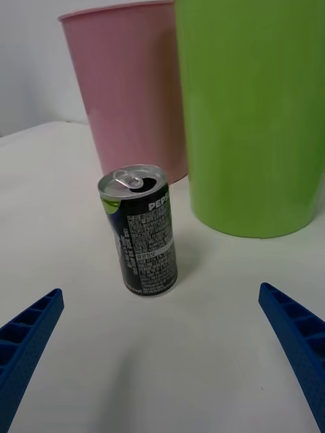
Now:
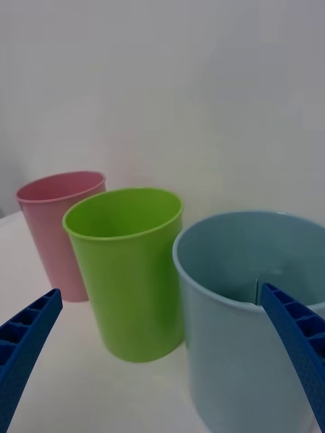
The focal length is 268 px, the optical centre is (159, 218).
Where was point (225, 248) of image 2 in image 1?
out of view
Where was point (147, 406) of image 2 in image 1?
[303, 278]
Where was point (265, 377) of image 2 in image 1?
out of view
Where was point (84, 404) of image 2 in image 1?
[205, 281]
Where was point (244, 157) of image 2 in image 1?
out of view
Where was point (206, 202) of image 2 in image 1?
out of view
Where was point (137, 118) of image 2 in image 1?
out of view
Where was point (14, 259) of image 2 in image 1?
[39, 159]
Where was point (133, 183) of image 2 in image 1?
hidden
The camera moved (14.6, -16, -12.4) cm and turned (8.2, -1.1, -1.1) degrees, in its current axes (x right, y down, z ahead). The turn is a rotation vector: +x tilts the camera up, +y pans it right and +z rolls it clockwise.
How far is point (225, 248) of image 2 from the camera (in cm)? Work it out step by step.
Same point in image 1: out of view, so can't triangulate
Depth by eye ≈ 33.2 cm
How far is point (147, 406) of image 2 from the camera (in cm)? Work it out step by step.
Same point in image 1: (303, 278)
Lens distortion: too large to triangulate
Depth by eye ≈ 34.4 cm
